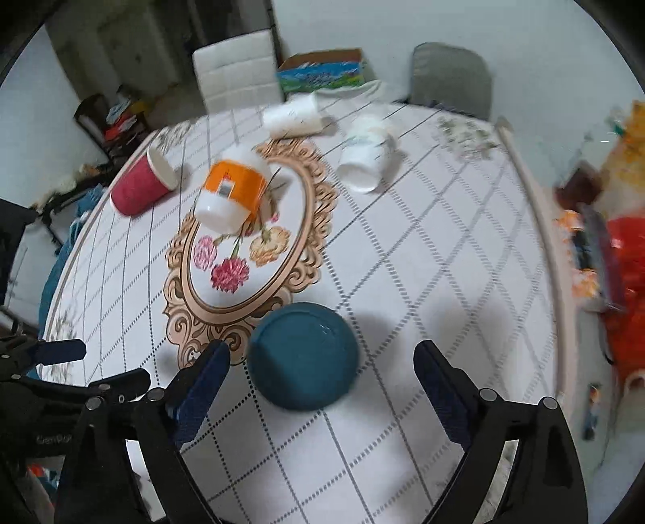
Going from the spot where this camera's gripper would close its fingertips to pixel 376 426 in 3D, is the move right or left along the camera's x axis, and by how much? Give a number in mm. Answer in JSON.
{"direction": "right", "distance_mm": 52}

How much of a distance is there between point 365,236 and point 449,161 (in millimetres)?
207

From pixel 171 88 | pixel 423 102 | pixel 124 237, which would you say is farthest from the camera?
pixel 171 88

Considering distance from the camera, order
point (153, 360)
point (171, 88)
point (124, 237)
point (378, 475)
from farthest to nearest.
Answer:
point (171, 88)
point (124, 237)
point (153, 360)
point (378, 475)

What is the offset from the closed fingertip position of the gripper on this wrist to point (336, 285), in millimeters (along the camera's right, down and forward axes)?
(16, -24, 133)

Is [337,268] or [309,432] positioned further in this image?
[337,268]

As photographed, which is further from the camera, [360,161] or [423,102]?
[423,102]

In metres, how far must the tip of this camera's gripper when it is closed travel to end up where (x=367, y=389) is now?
0.121

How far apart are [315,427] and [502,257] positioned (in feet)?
0.969

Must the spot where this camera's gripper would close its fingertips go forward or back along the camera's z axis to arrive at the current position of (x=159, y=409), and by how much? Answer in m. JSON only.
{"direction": "back", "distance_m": 0.071}

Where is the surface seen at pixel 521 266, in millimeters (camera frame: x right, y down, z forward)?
(264, -10, 243)

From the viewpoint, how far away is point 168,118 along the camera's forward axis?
2014 millimetres

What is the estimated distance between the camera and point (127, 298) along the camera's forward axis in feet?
0.945

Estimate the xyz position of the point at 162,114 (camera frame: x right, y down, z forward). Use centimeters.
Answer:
(-198.7, -201.5, 213.5)

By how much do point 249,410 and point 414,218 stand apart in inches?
11.45

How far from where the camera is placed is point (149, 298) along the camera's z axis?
11.16 inches

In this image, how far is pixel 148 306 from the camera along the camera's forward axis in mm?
278

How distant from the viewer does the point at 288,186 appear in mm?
329

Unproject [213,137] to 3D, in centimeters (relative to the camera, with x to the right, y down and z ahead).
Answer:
(-22.3, -28.5, 42.0)

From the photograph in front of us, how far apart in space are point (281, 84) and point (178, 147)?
0.464m

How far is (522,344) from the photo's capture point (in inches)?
8.09

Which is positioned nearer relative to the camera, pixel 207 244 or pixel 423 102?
pixel 207 244

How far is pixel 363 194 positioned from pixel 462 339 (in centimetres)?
21.5

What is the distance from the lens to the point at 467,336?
22.4 cm

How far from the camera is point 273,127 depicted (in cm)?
34.8

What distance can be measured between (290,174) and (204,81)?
0.827m

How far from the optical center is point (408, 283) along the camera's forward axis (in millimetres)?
254
